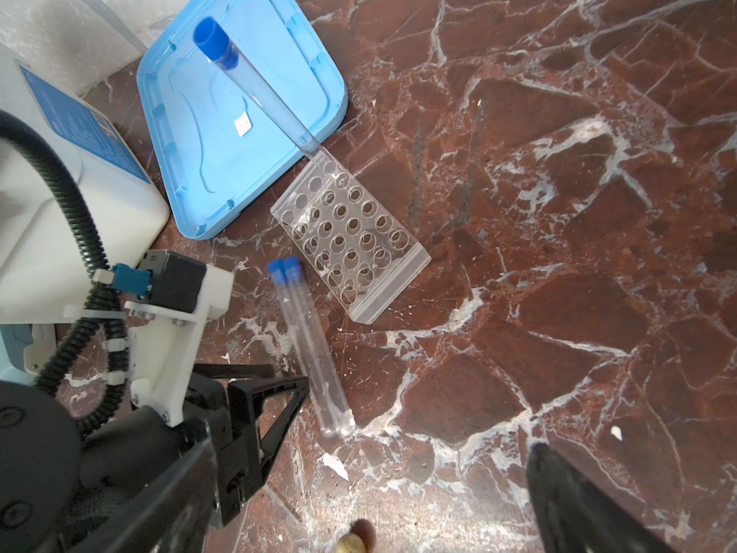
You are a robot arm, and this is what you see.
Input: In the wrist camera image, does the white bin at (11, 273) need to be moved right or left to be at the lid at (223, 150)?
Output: right
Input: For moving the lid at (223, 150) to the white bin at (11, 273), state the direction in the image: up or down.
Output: down
